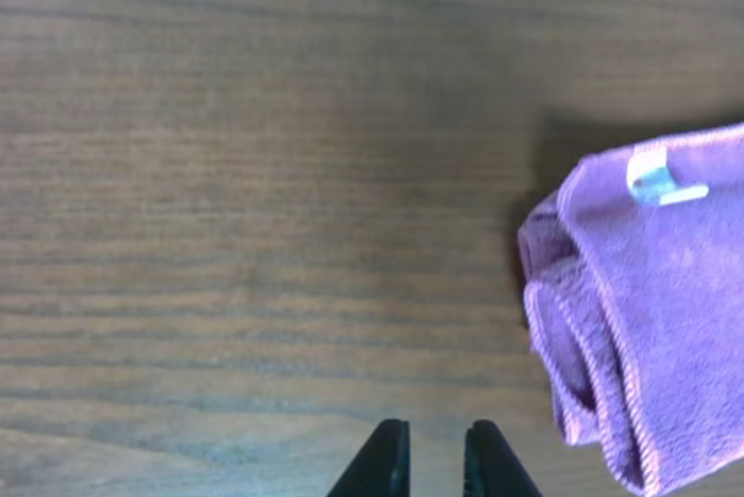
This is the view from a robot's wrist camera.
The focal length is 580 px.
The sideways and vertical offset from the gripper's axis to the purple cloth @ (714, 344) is 11 centimeters to the right and 5 centimeters down.
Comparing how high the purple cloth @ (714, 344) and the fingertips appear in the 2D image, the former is higher.
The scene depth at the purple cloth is 21 centimeters.
